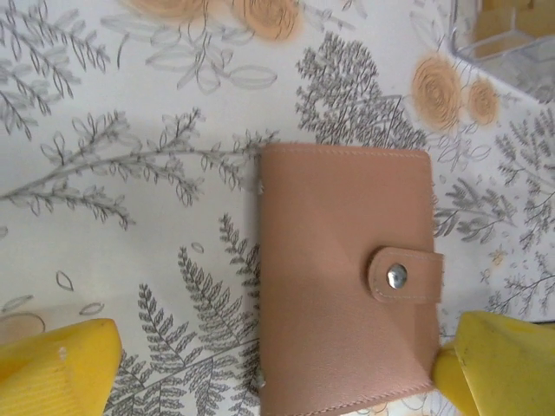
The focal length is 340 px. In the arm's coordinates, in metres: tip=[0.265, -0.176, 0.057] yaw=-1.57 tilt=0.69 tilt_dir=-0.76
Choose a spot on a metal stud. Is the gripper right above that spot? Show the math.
Metal stud: at (397, 275)
Going straight down, the gripper lands at: (231, 300)
Error right in the image ≈ 0.057 m
Error up in the image ≈ 0.009 m
Image right, in the arm's axes = (cos(yaw), sin(yaw)) = (cos(-1.57), sin(-1.57)) = (0.001, -1.000)
Image up, in the arm's axes = (-sin(yaw), cos(yaw)) = (1.000, 0.001)
Move = error right × image right + error up × image up = 0.057 × (0.001, -1.000) + 0.009 × (1.000, 0.001) = (0.009, -0.057) m
Goal = tip + move = (0.265, -0.176) + (0.009, -0.057) = (0.274, -0.233) m
Distance to move = √(0.009² + (-0.057)²) = 0.058 m
Lined up (within 0.02 m)? 0.058 ≥ 0.02, so no
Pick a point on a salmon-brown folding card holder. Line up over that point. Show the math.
Salmon-brown folding card holder: at (351, 270)
Going straight down, the gripper lands at: (231, 300)
Error right in the image ≈ 0.040 m
Error up in the image ≈ 0.012 m
Image right, in the arm's axes = (cos(yaw), sin(yaw)) = (cos(-1.57), sin(-1.57)) = (0.001, -1.000)
Image up, in the arm's axes = (-sin(yaw), cos(yaw)) = (1.000, 0.001)
Move = error right × image right + error up × image up = 0.040 × (0.001, -1.000) + 0.012 × (1.000, 0.001) = (0.012, -0.040) m
Goal = tip + move = (0.265, -0.176) + (0.012, -0.040) = (0.277, -0.216) m
Distance to move = √(0.012² + (-0.040)²) = 0.042 m
Lined up already (within 0.02 m)? 0.042 ≥ 0.02, so no
